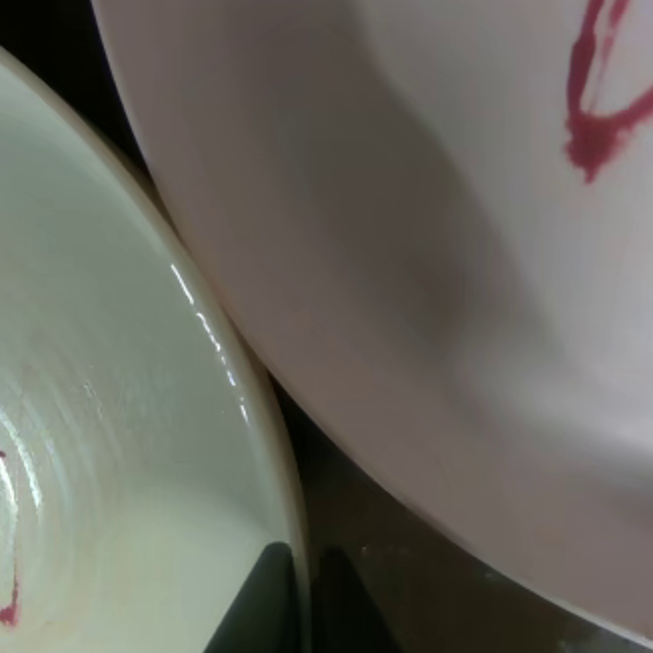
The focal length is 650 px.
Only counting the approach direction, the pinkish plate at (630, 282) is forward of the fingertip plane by 1.2 centimeters.
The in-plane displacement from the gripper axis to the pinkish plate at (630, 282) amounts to 4.5 centimeters to the right and 4.1 centimeters up.
